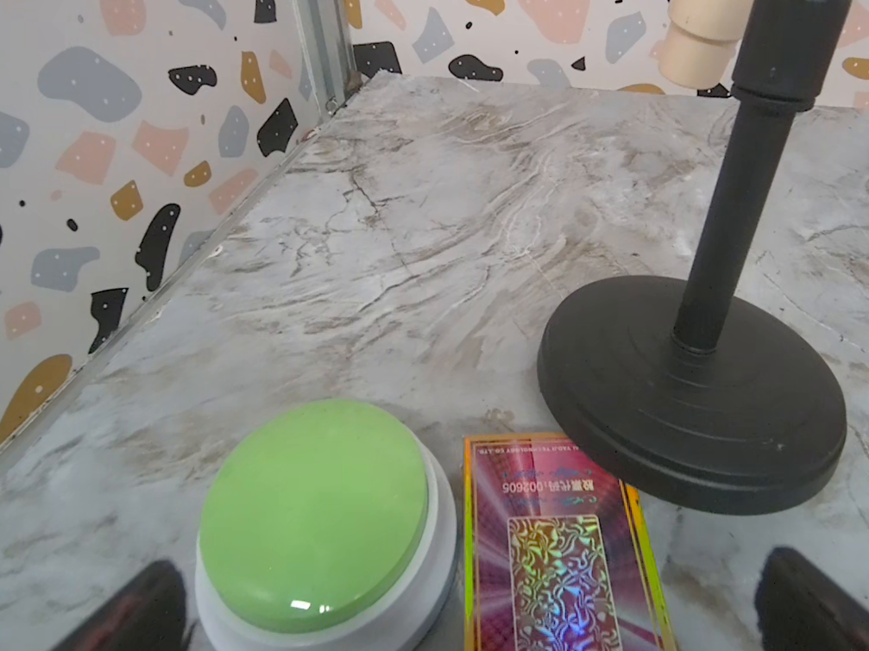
Question: how far ahead of the gripper tips is the shiny holographic box at pixel (567, 579) along its axis
(in cm)
Answer: It's 5.4 centimeters.

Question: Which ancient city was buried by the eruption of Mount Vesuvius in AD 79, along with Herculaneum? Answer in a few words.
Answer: Pompeii

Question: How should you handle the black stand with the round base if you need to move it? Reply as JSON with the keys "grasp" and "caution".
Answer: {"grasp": "grip the upright pole firmly", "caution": "keep it upright and move it slowly so it doesn't tip"}

Question: Is 7 centimeters more than the distance from the fingertips to the domed green button at pixel (314, 513)? Reply YES or NO.
Answer: NO

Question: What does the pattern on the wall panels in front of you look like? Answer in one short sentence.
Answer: The panels are white with scattered irregular shapes in black, grey, mustard and pink, like terrazzo.

Question: Does the end effector need a leftward or rightward shift to align with the shiny holographic box at pixel (567, 579)?
Answer: right

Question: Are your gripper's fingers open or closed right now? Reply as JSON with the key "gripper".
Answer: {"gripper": "open"}

